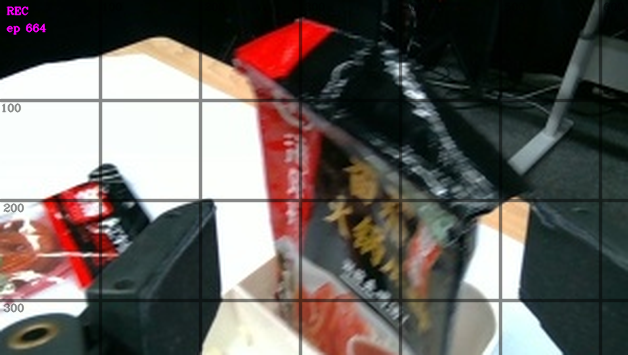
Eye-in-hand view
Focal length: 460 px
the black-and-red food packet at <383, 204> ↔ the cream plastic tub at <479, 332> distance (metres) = 0.11
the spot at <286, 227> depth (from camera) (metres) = 0.25
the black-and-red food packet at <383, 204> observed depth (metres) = 0.17
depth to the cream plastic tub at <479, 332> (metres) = 0.23
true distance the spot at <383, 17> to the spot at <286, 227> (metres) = 1.55
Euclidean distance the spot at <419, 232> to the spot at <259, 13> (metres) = 1.54
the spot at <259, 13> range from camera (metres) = 1.56
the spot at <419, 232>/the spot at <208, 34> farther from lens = spot at <208, 34>
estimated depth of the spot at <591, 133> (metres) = 1.65
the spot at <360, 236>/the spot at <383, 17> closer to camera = spot at <360, 236>
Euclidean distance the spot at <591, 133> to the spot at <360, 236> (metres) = 1.78
